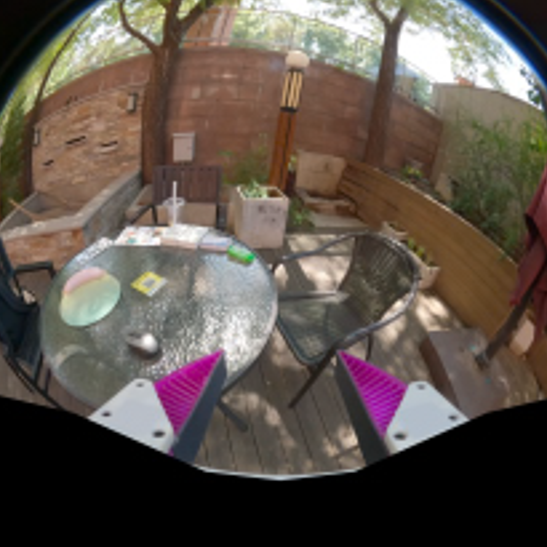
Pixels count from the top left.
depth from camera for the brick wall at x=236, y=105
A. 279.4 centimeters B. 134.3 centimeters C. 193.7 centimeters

A.

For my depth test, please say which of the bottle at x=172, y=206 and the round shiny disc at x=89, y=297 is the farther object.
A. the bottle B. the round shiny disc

A.

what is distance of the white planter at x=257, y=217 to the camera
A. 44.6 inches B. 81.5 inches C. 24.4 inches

B.

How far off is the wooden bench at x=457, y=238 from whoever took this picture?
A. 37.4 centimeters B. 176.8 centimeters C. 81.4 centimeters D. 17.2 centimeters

B.

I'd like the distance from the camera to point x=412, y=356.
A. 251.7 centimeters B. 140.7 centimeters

B.

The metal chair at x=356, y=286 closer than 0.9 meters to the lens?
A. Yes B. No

B.

